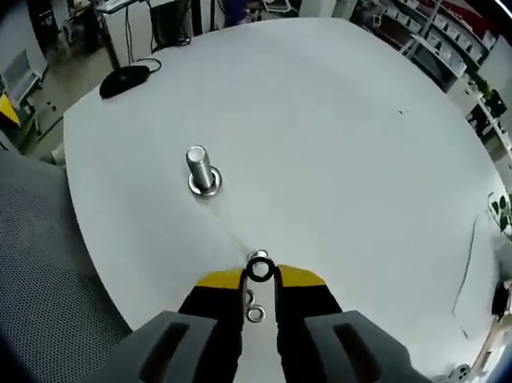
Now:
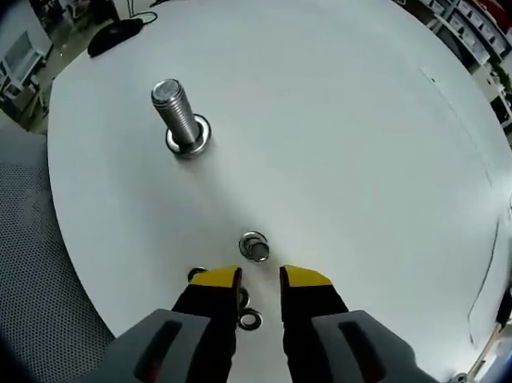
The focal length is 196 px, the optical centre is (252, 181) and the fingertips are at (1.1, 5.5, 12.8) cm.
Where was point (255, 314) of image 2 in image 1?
[260, 309]
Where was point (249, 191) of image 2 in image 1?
[252, 222]
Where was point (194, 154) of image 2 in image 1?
[210, 196]
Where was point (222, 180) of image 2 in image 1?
[232, 216]
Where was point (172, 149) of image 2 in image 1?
[194, 192]
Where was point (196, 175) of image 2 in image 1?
[211, 212]
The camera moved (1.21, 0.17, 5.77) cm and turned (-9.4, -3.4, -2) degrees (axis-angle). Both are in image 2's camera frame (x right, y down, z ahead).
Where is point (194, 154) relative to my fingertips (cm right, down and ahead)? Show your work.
Same point in image 1: (210, 196)
Lens distortion: small
Corrected for the turn = (210, 196) rotated by (9.4, 3.4, 2) degrees = (222, 163)
Parallax in x = 222 - 194 = 28 px
Pixels from centre = 222 - 252 = -30 px
Depth = (focal length * move right - pixels from centre * move ahead) / parallax = (196 * 1.21 - (-30) * 5.77) / 28 = (237.16 - (-173.1)) / 28 = 410.26 / 28 = 14.7 cm
Right of the camera: about -4.5 cm
Down from the camera: about -2.1 cm
Offset = (right, down, depth) - fingertips = (-4.5, -2.1, 14.7) - (1.1, 5.5, 12.8) = (-5.6, -7.6, 1.9) cm
Would closing now pinch that exact spot? no
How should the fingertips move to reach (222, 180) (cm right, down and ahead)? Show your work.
Same point in image 1: (232, 216)
Lens distortion: small
Corrected for the turn = (232, 216) rotated by (9.4, 3.4, 2) degrees = (243, 183)
Parallax in x = 243 - 222 = 21 px
Pixels from centre = 243 - 252 = -9 px
Depth = (focal length * move right - pixels from centre * move ahead) / parallax = (196 * 1.21 - (-9) * 5.77) / 21 = (237.16 - (-51.93)) / 21 = 289.09 / 21 = 13.8 cm
Right of the camera = (x - centre x) * depth / focal length = (222 - 252) * 13.8 / 196 = -2.1 cm
Down from the camera = (y - centre y) * depth / focal length = (180 - 181) * 13.8 / 196 = -0.1 cm
Offset = (right, down, depth) - fingertips = (-2.1, -0.1, 13.8) - (1.1, 5.5, 12.8) = (-3.2, -5.6, 1.0) cm
Would closing now pinch that exact spot? no
